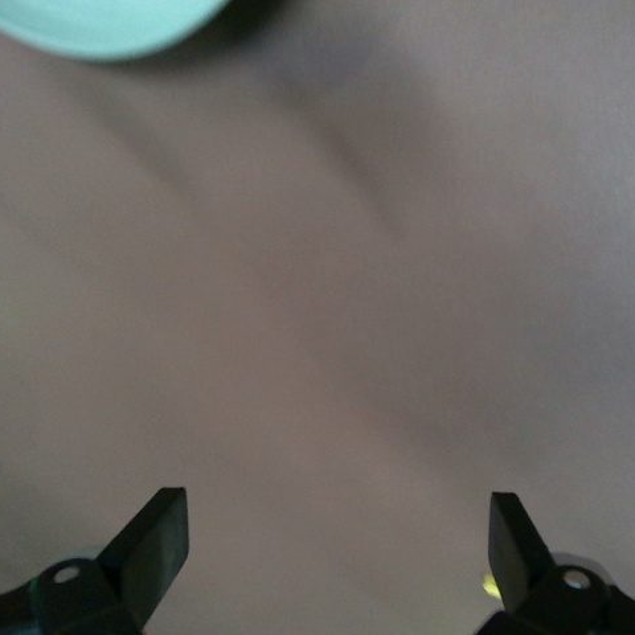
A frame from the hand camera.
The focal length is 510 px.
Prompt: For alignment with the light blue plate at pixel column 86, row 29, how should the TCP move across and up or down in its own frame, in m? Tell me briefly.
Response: Move 0.108 m left and 0.179 m up.

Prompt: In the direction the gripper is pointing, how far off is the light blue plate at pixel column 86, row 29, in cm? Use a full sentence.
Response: The approach depth from the fingertips to the light blue plate at pixel column 86, row 29 is about 6.3 cm.

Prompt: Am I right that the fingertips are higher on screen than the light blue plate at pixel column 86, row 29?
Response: No.

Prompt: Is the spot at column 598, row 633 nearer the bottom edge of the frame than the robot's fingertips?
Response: Yes.

